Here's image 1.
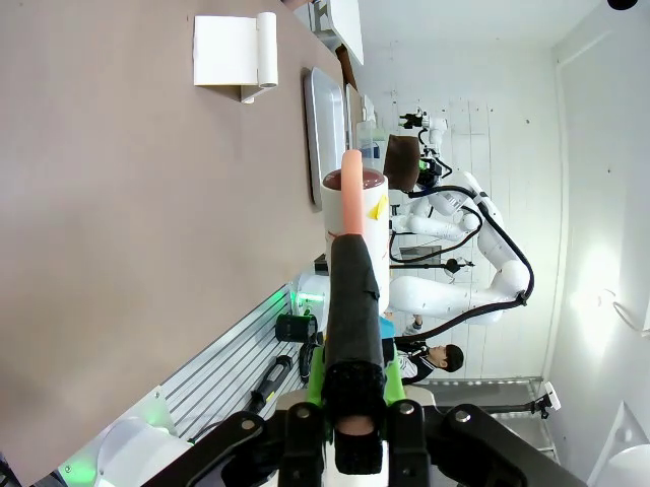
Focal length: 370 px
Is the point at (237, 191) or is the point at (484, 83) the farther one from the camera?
The point at (484, 83)
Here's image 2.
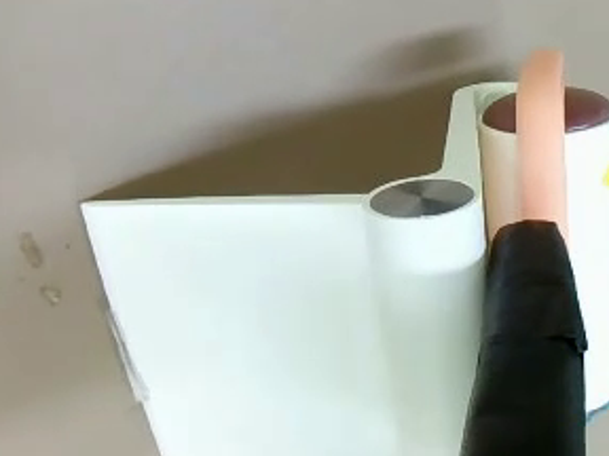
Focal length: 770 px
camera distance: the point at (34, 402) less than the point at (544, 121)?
Nope
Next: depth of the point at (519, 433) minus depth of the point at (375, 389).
About -0.08 metres
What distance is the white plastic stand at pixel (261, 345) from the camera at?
About 0.20 metres
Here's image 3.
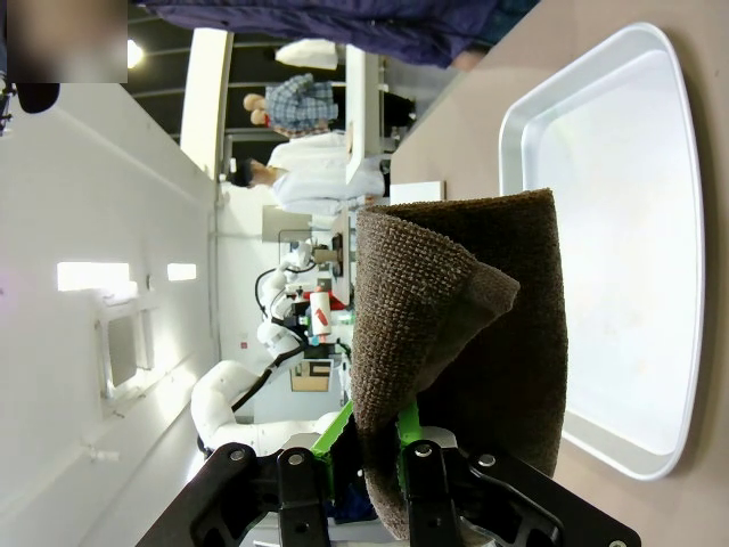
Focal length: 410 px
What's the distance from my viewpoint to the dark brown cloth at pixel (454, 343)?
About 0.12 metres
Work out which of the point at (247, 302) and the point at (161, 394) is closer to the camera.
The point at (161, 394)
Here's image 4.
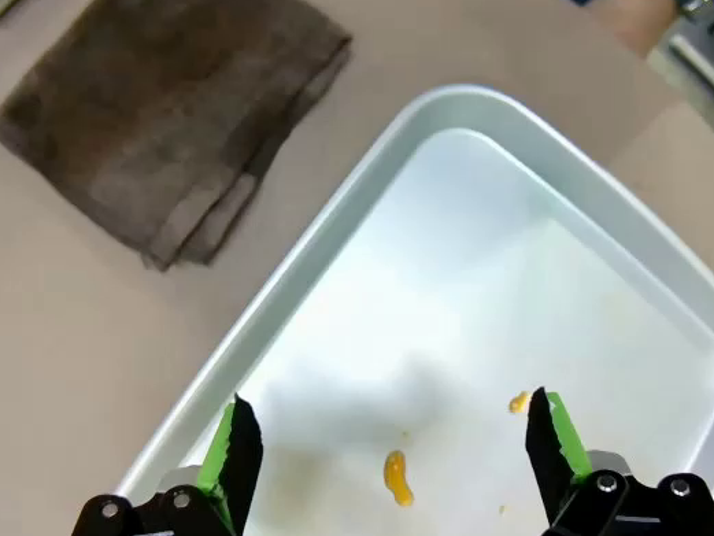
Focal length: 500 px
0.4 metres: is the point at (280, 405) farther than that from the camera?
Nope
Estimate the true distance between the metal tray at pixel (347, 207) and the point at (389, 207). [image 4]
About 0.03 metres
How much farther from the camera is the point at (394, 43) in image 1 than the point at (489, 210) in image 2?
3.26 metres
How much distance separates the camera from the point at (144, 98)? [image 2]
About 0.21 metres
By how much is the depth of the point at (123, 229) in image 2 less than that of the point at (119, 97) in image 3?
2.48 metres
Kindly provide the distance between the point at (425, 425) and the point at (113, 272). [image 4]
About 0.18 metres
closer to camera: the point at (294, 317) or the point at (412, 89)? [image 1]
The point at (294, 317)
